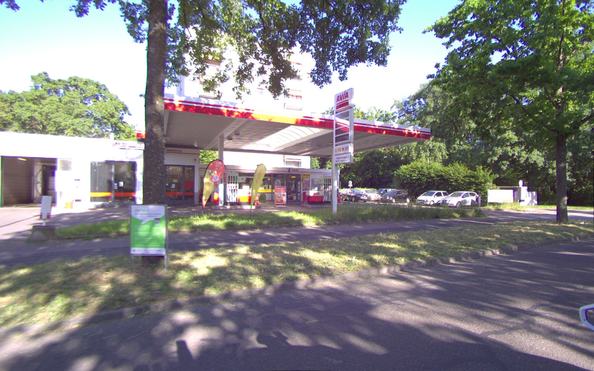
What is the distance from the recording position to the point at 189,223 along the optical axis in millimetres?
11089

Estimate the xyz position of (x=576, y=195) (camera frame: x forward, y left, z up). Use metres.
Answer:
(40.36, -36.70, -1.04)

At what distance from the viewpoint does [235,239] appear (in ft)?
30.3

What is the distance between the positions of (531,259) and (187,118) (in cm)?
1541

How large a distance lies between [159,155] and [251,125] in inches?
498

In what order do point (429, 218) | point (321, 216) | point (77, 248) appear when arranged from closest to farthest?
point (77, 248) < point (321, 216) < point (429, 218)

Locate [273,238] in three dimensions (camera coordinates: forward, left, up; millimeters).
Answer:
(9604, 816, -1553)

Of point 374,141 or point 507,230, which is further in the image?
point 374,141

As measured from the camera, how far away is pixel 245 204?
20.8m

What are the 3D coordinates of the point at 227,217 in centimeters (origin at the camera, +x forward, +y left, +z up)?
(1280, 301, -120)

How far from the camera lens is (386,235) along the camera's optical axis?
9.95m

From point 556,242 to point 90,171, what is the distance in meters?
26.5

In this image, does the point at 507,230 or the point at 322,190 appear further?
the point at 322,190

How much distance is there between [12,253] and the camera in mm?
7165

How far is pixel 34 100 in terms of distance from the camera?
3930cm

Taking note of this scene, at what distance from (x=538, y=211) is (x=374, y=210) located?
1445 centimetres

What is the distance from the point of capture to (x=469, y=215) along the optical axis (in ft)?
57.8

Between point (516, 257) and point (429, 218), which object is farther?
point (429, 218)

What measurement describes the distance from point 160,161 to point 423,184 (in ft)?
107

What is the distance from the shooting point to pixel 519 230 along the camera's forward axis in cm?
1143

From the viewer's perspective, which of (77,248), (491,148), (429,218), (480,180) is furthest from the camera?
(491,148)

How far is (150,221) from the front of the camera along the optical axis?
17.9 ft

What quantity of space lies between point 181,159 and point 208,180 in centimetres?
1263
